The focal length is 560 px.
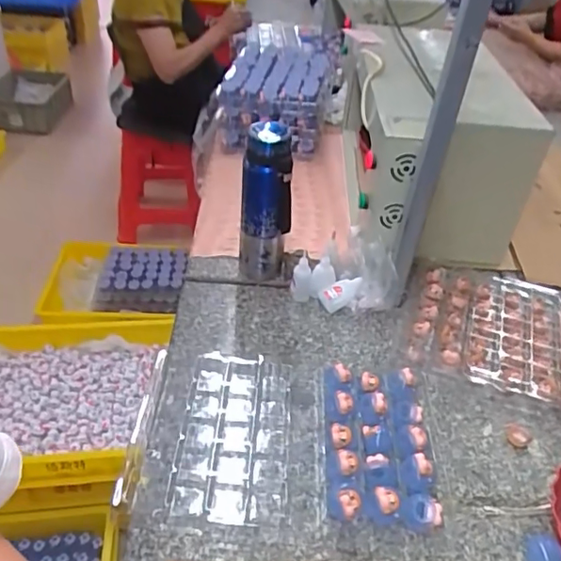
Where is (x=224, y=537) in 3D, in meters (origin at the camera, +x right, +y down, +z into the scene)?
(-0.064, 0.296, 0.639)

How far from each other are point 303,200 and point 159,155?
4.212 ft

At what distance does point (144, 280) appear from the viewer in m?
1.949

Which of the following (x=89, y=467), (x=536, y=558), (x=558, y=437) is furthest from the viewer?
(x=89, y=467)

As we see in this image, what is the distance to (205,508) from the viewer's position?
2.121ft

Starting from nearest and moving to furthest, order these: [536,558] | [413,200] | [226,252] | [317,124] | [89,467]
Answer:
[536,558] → [413,200] → [226,252] → [89,467] → [317,124]

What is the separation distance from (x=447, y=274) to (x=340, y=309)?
0.216m

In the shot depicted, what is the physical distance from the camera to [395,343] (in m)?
0.895

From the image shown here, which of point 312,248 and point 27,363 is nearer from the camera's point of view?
point 312,248

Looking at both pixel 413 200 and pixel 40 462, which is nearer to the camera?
pixel 413 200

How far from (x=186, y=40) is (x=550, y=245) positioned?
4.998 ft

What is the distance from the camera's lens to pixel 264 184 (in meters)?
0.889

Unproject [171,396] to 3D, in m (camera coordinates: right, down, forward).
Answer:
(-0.154, 0.165, 0.787)

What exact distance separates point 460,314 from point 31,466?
36.38 inches

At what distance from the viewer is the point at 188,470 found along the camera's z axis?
701mm

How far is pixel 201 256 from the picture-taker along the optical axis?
1.060 metres

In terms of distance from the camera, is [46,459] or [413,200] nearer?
[413,200]

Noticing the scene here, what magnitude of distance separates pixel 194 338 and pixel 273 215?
0.241 metres

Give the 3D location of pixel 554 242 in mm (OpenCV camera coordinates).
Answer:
(582, -81, 1179)

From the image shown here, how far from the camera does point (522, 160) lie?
3.145ft

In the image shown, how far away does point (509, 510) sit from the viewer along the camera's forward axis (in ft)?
2.267

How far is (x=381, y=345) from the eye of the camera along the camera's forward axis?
904mm

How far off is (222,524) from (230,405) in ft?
0.582
